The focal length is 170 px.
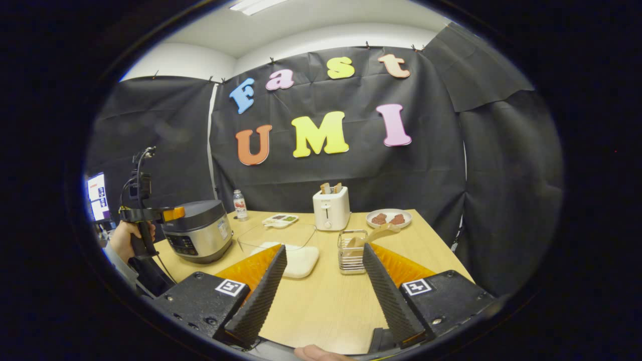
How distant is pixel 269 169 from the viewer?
104.5cm

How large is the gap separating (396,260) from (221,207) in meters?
0.598

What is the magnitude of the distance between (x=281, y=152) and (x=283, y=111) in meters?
0.342

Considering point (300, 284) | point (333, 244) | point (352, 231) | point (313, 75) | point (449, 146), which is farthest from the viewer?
point (313, 75)

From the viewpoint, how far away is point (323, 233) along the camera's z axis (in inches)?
24.57

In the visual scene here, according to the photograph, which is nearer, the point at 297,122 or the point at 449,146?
the point at 449,146

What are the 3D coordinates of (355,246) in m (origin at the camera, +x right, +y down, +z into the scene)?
(0.080, 0.176, 0.363)

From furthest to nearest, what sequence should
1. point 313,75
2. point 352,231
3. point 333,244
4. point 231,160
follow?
1. point 231,160
2. point 313,75
3. point 333,244
4. point 352,231

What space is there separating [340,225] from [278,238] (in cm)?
26.0

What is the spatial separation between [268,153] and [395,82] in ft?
3.390

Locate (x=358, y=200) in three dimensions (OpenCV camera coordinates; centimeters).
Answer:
(20.8, 11.0, 92.2)

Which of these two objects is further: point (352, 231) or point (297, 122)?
point (297, 122)

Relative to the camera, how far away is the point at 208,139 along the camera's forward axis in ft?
3.612

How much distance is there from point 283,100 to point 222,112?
0.610 metres

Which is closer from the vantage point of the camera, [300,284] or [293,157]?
[300,284]

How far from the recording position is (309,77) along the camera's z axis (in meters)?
0.946

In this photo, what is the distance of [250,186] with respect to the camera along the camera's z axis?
42.94 inches

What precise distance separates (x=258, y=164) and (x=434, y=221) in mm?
1252

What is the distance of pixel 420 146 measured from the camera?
78.1cm

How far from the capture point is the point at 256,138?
1.051 m

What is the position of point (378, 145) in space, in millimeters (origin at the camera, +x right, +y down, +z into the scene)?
(320, -247, 854)

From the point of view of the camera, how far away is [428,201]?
31.58 inches

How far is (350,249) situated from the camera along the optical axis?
0.352m
